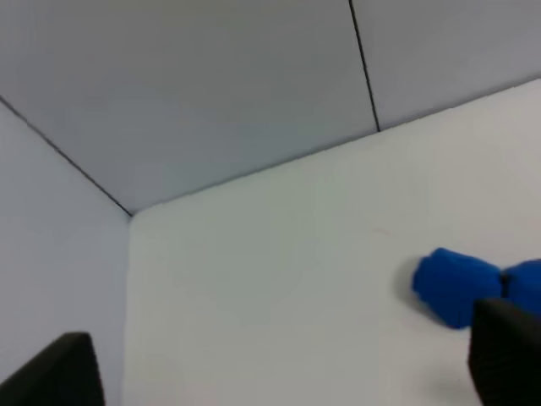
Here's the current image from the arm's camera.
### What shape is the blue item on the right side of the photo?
It looks like two rounded, chunky lobes side by side, with the right one cut off by the edge of the photo.

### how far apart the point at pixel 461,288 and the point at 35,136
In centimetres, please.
approximately 55.5 cm

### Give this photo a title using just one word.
Tabletop

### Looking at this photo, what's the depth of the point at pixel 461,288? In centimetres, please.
approximately 55.2 cm

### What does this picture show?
A mostly empty white surface bordered by pale grey panels, with a blue object at the right and dark gripper fingers in the bottom corners.

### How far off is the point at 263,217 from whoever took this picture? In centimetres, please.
approximately 74.7 cm

